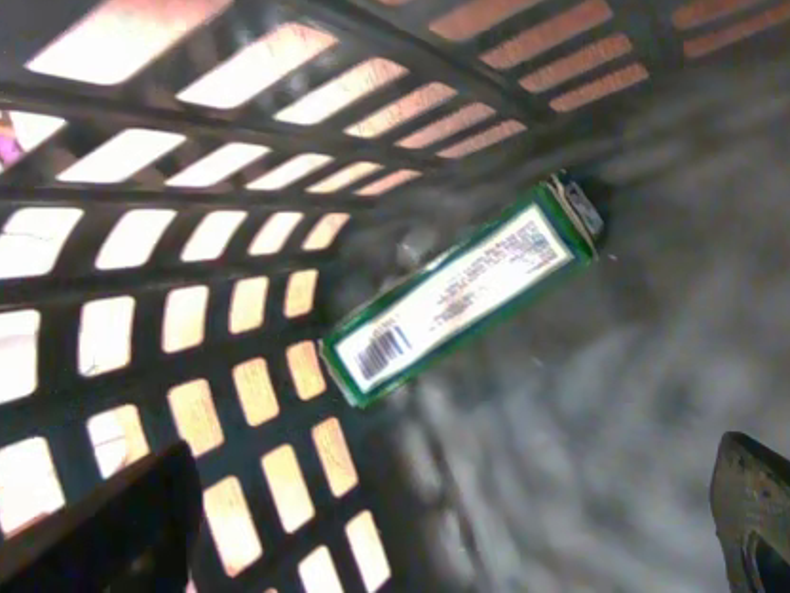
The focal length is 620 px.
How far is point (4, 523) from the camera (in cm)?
13.3
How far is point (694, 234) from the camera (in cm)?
18.2
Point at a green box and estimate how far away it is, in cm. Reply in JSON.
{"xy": [456, 293], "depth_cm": 17.9}
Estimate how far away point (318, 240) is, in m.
0.205
